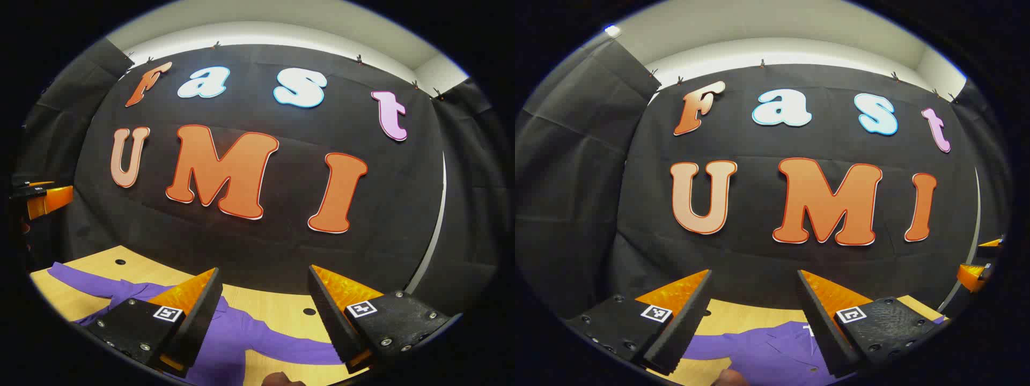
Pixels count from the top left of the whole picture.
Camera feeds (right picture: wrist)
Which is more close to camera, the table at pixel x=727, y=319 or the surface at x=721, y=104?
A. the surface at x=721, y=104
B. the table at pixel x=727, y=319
B.
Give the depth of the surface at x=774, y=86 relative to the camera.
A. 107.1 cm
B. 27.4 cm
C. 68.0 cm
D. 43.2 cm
C.
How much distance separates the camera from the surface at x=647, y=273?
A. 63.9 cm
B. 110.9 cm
A.
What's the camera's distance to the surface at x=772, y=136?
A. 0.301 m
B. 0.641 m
B.
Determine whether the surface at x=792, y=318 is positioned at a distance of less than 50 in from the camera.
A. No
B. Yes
B.
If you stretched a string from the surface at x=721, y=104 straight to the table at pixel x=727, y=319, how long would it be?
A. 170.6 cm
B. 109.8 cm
B.
